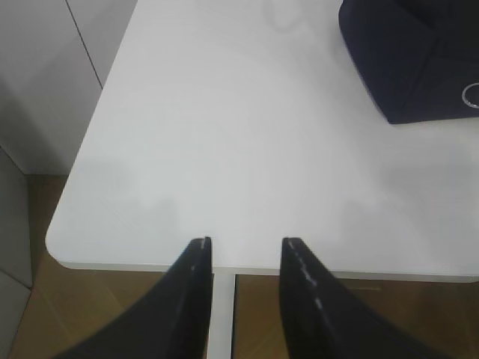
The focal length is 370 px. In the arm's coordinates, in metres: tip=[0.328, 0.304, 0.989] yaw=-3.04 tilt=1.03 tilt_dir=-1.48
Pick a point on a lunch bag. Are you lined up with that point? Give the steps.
Lunch bag: at (408, 52)
Spot straight below the gripper: below the picture
Error right in the picture ≈ 0.168 m
Error up in the picture ≈ 0.277 m
Picture right, in the arm's axes = (cos(yaw), sin(yaw)) = (cos(-3.04), sin(-3.04)) = (-0.995, -0.101)
Picture up, in the arm's axes = (-sin(yaw), cos(yaw)) = (0.101, -0.995)
Move = error right × picture right + error up × picture up = 0.168 × (-0.995, -0.101) + 0.277 × (0.101, -0.995) = (-0.139, -0.293) m
Goal = tip + move = (0.328, 0.304) + (-0.139, -0.293) = (0.189, 0.011) m
Distance to move = √((-0.139)² + (-0.293)²) = 0.324 m
Lined up (within 0.02 m)? 0.324 ≥ 0.02, so no
